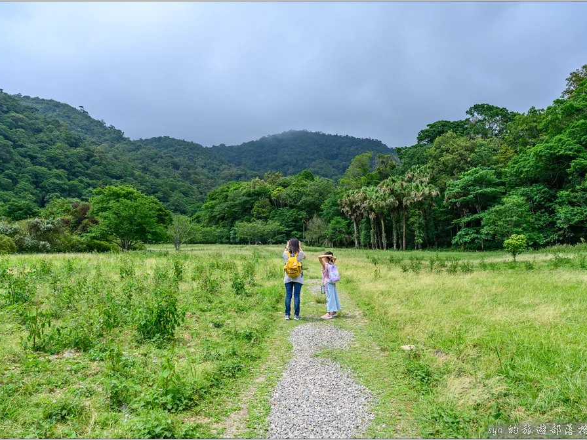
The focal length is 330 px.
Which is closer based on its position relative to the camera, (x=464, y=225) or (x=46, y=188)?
(x=464, y=225)

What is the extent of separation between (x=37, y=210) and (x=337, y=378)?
204 feet

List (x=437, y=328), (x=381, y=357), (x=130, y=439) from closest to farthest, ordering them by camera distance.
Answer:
(x=130, y=439) < (x=381, y=357) < (x=437, y=328)

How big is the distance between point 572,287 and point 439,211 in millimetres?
42128

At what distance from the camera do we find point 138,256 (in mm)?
23053

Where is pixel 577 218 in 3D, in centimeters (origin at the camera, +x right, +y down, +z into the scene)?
(2710, -18, 3075)

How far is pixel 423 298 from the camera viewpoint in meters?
9.94

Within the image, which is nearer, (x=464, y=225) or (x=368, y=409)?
(x=368, y=409)

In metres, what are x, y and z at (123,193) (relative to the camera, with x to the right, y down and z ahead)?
(-25.65, -4.06, 50.67)

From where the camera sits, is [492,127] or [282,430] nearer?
[282,430]

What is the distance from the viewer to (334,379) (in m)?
4.64

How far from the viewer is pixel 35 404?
394 centimetres

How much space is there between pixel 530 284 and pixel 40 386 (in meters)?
14.2

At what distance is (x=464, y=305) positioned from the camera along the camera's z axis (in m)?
8.96

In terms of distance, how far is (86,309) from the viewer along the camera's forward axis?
25.4 ft

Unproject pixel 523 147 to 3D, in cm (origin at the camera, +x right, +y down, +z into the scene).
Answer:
(2964, -930, 4179)

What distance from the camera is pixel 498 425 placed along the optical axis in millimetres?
3418

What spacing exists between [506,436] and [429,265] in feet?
63.4

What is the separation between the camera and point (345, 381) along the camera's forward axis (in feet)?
14.9

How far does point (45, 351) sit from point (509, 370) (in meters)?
7.11

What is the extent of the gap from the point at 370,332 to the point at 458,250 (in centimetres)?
4228

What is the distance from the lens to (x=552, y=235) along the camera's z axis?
112 feet

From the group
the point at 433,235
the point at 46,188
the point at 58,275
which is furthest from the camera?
the point at 46,188
